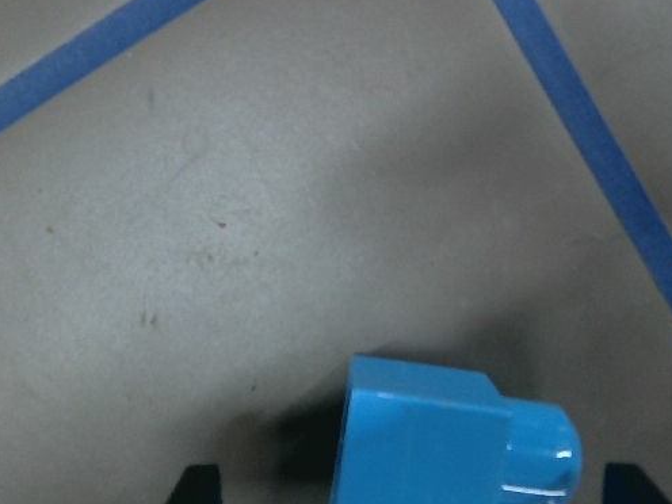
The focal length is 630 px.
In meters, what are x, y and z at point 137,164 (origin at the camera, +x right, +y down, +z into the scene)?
(-0.053, -0.023, 0.171)

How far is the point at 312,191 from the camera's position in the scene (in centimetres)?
17.0

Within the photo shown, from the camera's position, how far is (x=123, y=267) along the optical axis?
0.173m

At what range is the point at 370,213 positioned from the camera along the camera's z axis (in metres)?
0.170

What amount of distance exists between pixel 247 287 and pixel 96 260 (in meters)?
0.041

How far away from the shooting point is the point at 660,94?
0.538 feet

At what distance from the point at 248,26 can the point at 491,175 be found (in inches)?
2.97

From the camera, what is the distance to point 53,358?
17.6cm

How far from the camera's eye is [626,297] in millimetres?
169

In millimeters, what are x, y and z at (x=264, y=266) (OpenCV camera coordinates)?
(-19, 4, 172)

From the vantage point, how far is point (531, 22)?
163 millimetres

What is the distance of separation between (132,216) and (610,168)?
13.0 cm

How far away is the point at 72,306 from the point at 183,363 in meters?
0.034

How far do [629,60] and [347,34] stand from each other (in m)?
0.075

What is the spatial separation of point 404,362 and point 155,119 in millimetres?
93

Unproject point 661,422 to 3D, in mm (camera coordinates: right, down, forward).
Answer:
(91, 48, 172)

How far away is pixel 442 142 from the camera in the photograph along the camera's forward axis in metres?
0.167

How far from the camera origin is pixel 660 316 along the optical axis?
0.555ft
